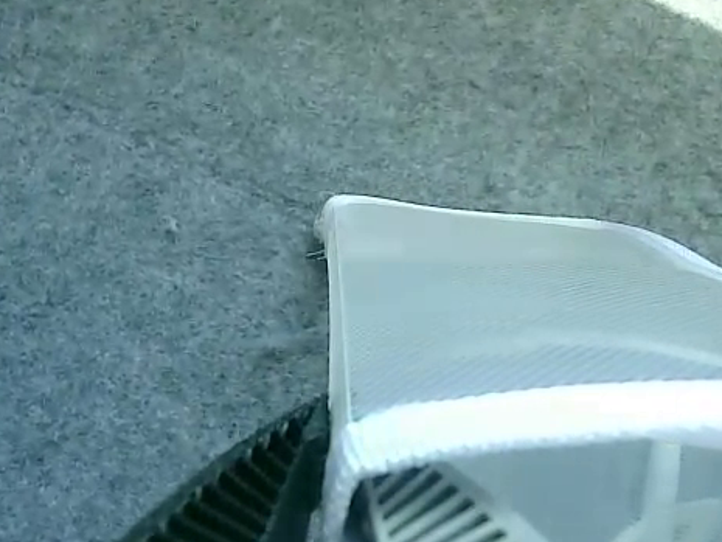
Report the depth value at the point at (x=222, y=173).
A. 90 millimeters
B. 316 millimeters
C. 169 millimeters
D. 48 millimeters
B.
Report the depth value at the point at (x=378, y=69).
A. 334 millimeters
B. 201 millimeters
A.
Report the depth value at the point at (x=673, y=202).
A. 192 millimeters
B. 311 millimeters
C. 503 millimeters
B.
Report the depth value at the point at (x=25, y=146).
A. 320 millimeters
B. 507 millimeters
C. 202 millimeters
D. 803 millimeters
A.
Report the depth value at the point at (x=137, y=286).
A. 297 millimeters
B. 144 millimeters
A.
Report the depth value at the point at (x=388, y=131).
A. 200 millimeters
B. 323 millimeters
B.
